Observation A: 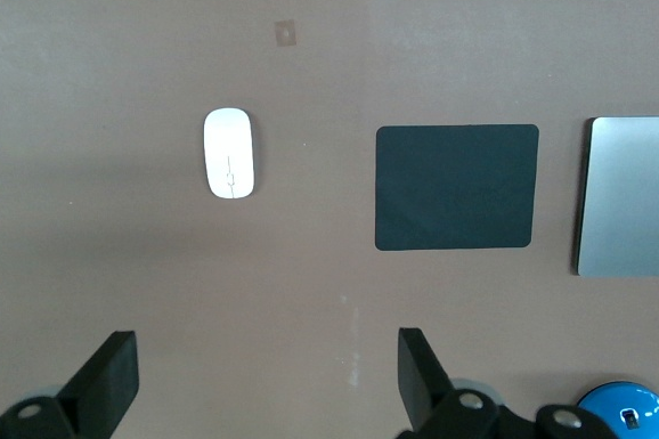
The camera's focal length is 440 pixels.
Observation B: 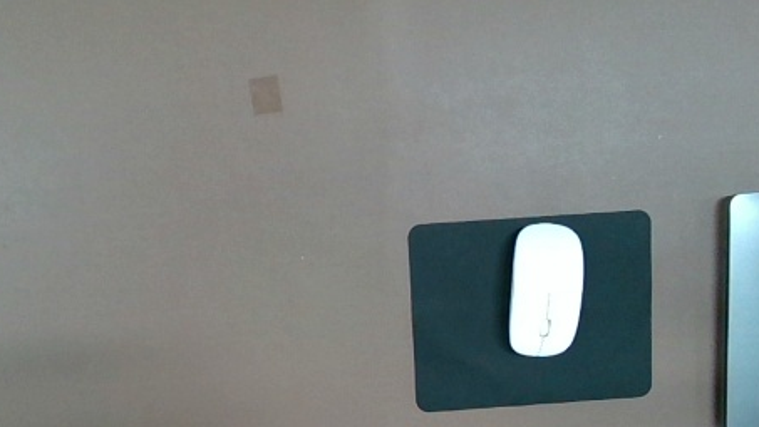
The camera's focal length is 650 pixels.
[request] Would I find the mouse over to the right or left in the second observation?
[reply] right
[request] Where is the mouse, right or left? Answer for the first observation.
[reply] left
